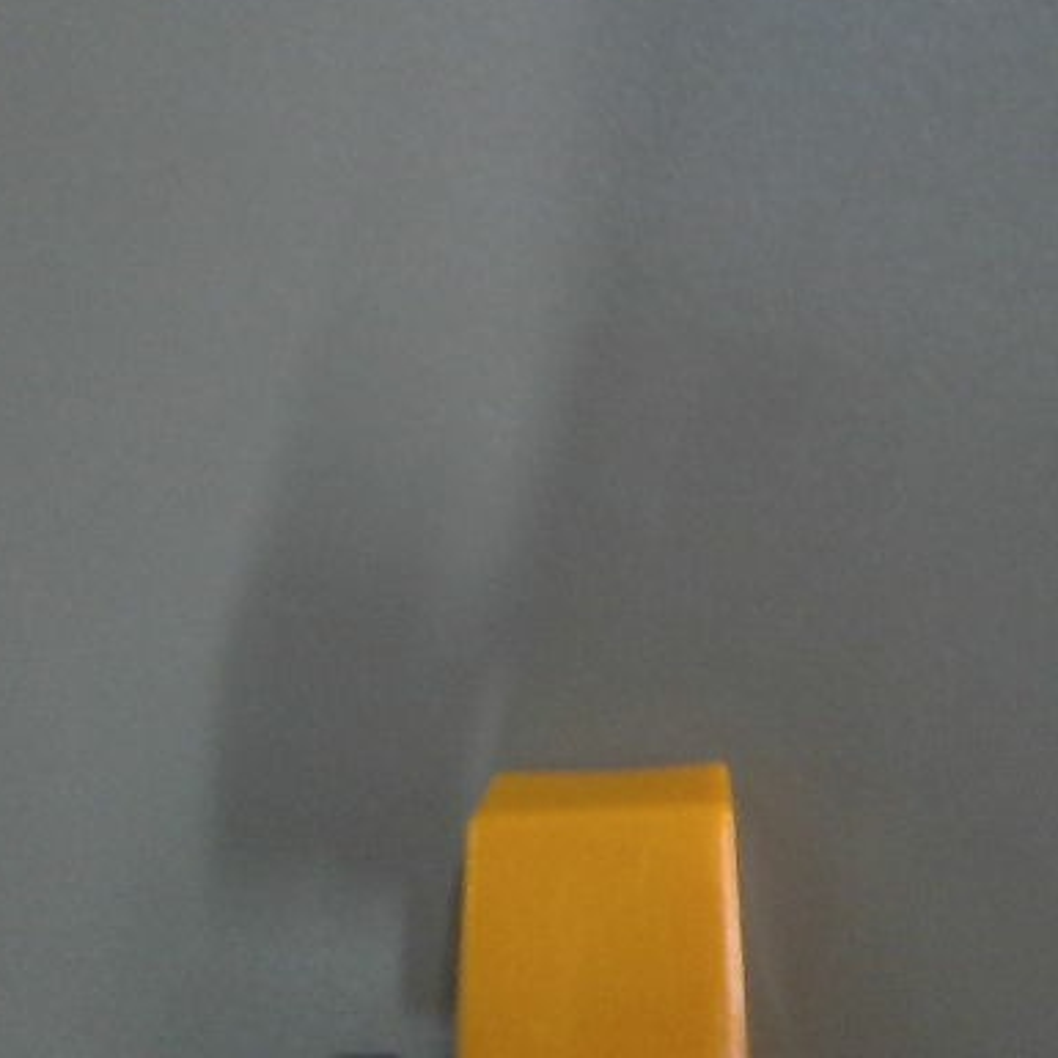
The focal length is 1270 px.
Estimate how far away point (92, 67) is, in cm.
17.1
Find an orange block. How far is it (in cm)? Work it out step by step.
Position in the image: (600, 878)
Opposite edges: (465, 910), (737, 910)
Apparent size = 737 - 465 = 272 px
Real size ≈ 3.1 cm
Distance from the camera = focal length · real size / apparent size = 1270 · 3.1 / 272 = 14.5 cm
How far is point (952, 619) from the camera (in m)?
0.168
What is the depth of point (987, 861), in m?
0.167
